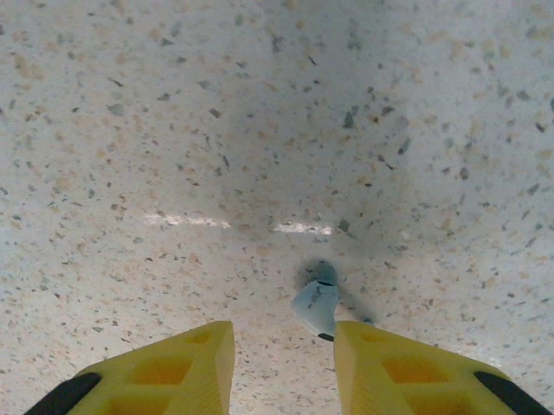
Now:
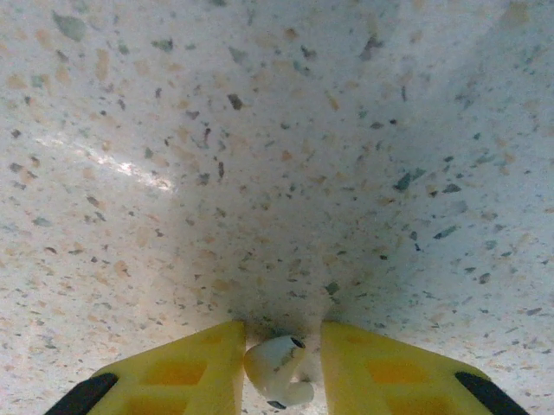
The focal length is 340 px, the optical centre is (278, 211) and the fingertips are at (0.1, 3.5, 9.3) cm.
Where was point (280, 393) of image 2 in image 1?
[325, 327]
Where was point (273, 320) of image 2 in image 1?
[314, 270]
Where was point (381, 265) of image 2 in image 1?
[370, 192]
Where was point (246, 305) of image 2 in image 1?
[288, 263]
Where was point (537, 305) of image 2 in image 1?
[533, 182]
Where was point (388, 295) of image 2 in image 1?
[391, 216]
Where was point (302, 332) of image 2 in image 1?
[341, 274]
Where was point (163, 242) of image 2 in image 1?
[212, 229]
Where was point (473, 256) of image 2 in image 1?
[440, 158]
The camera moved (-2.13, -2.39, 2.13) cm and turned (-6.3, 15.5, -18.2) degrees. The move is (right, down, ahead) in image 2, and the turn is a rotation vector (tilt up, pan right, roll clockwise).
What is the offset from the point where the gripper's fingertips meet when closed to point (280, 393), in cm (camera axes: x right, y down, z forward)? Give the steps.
In image 1: (325, 327)
Lens distortion: small
With the camera's turn undone = (325, 327) rotated by (6.3, -15.5, 18.2) degrees = (202, 282)
Shift in y = 282 - 393 = -111 px
Pixels from centre = 282 - 211 = 71 px
Depth = (focal length * move down - pixels from centre * move ahead) / shift = (340 * (-2.39) - 71 * 2.13) / (-111) = (-812.6 - 151.23) / (-111) = -963.83 / (-111) = 8.7 cm
Right of the camera = (x - centre x) * depth / focal length = (280 - 278) * 8.7 / 340 = 0.1 cm
Down from the camera = (y - centre y) * depth / focal length = (393 - 211) * 8.7 / 340 = 4.7 cm
Offset = (right, down, depth) - fingertips = (0.1, 4.7, 8.7) - (0.1, 3.5, 9.3) = (0.0, 1.2, -0.6) cm
Between the fingers? yes
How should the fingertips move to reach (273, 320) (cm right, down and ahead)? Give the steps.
In image 1: (314, 270)
Lens distortion: small
With the camera's turn undone = (314, 270) rotated by (6.3, -15.5, 18.2) degrees = (208, 227)
Shift in y = 227 - 320 = -93 px
Pixels from centre = 227 - 211 = 16 px
Depth = (focal length * move down - pixels from centre * move ahead) / shift = (340 * (-2.39) - 16 * 2.13) / (-93) = (-812.6 - 34.08) / (-93) = -846.68 / (-93) = 9.1 cm
Right of the camera = (x - centre x) * depth / focal length = (273 - 278) * 9.1 / 340 = -0.1 cm
Down from the camera = (y - centre y) * depth / focal length = (320 - 211) * 9.1 / 340 = 2.9 cm
Offset = (right, down, depth) - fingertips = (-0.1, 2.9, 9.1) - (0.1, 3.5, 9.3) = (-0.2, -0.6, -0.2) cm
Between the fingers? yes
